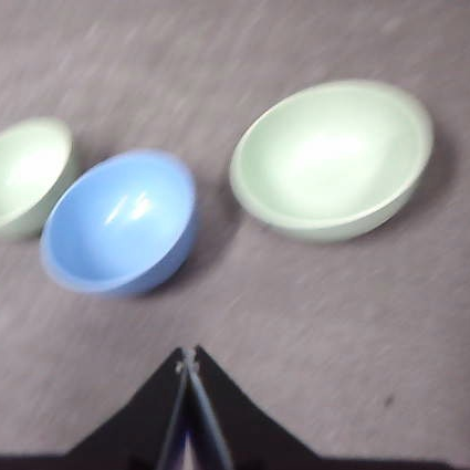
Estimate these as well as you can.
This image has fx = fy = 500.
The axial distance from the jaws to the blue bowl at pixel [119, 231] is 34.1cm.
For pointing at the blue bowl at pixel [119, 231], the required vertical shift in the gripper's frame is down.
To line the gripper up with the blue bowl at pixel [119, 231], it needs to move 6.5cm to the left.
